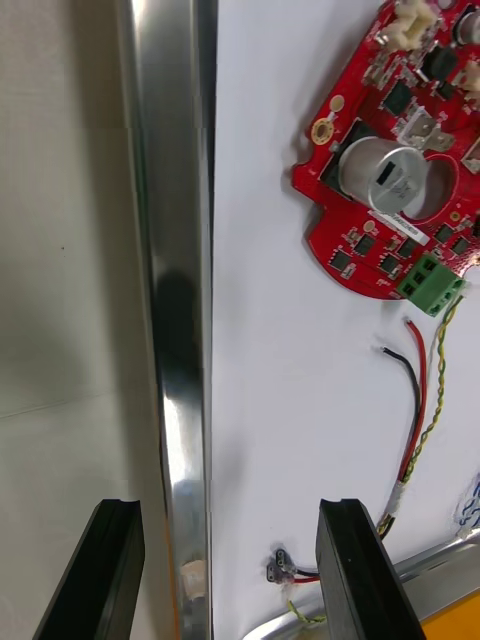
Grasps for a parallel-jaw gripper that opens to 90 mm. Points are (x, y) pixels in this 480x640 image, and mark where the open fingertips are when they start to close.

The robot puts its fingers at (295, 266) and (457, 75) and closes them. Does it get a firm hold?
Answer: Yes

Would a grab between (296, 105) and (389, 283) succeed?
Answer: No

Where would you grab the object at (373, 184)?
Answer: [[357, 251], [405, 92]]

